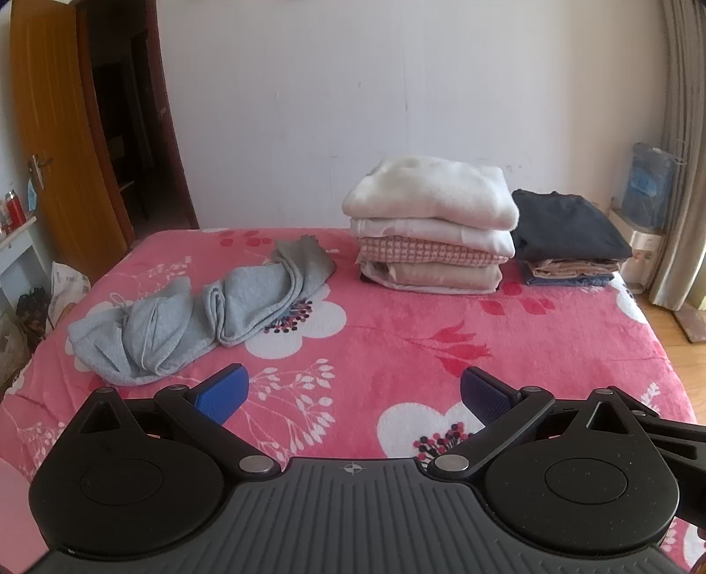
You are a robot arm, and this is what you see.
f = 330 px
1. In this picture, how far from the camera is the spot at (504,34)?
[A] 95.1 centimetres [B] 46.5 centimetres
[A] 95.1 centimetres
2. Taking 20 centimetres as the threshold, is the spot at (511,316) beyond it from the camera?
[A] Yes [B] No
[A] Yes
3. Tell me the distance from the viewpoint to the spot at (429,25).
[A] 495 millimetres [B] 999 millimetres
[B] 999 millimetres
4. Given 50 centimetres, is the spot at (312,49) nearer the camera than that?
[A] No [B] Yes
[A] No
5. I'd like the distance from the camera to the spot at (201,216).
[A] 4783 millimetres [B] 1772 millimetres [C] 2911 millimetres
[B] 1772 millimetres
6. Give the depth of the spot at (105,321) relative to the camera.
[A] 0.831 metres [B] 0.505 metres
[B] 0.505 metres
